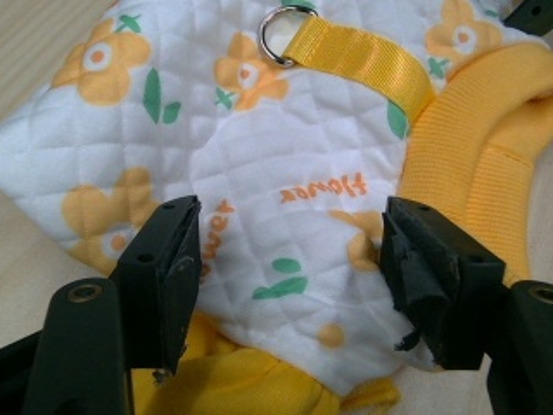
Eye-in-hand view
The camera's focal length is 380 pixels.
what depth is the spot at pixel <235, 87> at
120 mm
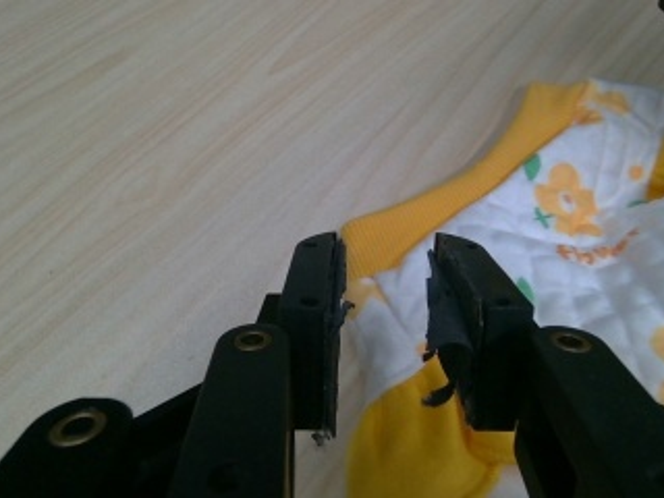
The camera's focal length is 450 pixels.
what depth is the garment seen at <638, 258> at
133 mm
